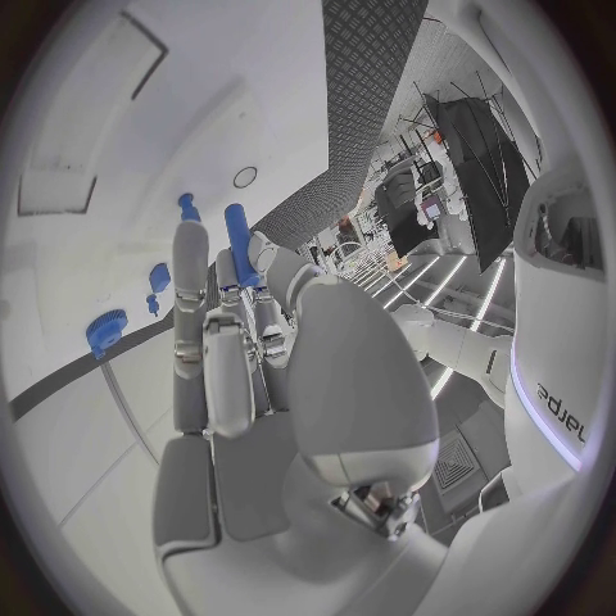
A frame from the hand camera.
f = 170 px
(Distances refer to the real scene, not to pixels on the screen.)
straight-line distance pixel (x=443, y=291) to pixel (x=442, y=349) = 338.0 cm
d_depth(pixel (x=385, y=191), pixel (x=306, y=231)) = 113.9 cm
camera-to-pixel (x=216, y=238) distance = 18.0 cm
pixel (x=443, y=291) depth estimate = 269.8 cm
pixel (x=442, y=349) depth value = 33.6 cm
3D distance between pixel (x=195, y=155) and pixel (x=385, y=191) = 200.5 cm
